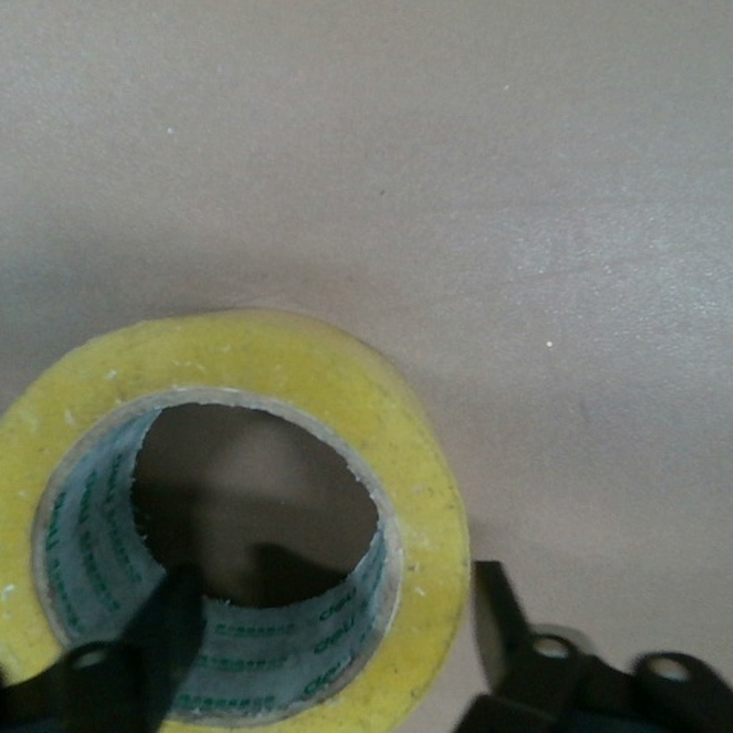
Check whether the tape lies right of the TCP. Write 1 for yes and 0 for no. 0
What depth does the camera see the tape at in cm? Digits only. 13.2
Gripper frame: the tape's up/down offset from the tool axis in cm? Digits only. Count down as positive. -1.9
